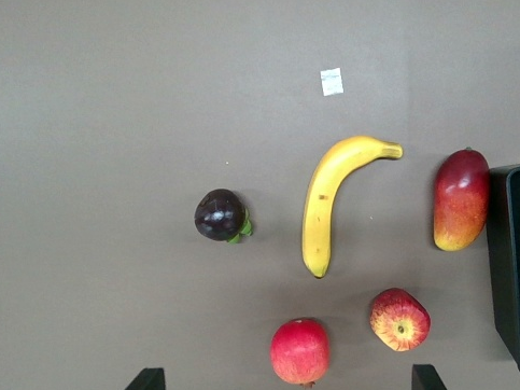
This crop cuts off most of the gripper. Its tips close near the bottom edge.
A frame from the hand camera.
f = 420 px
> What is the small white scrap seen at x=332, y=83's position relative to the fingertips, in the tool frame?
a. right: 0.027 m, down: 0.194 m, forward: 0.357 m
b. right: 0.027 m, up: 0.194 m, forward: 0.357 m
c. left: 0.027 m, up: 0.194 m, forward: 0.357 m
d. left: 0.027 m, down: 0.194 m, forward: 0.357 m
b
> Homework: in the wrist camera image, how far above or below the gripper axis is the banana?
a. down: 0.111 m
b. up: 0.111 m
b
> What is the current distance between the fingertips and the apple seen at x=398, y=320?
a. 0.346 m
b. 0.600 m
a
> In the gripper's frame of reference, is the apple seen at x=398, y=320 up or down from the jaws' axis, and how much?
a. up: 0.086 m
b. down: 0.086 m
b
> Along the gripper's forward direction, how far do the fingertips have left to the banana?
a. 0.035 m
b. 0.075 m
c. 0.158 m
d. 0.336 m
d
